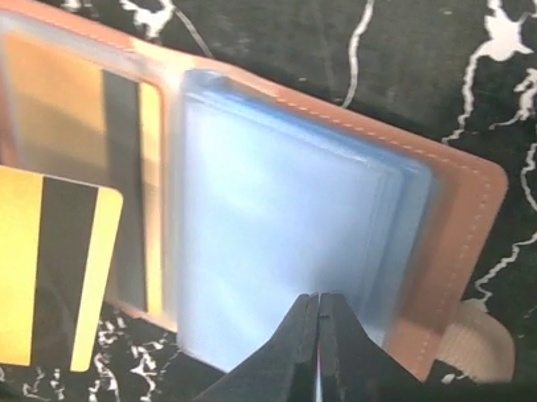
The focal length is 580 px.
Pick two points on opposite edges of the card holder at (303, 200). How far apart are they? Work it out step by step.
True size ≈ 6.8 cm
Edge pixels: (177, 210), (403, 277)
Size in pixels = sqrt((403 - 177)^2 + (277 - 210)^2) = 236 px
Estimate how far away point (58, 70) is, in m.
0.16
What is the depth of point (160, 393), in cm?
24.1
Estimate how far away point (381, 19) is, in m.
0.12
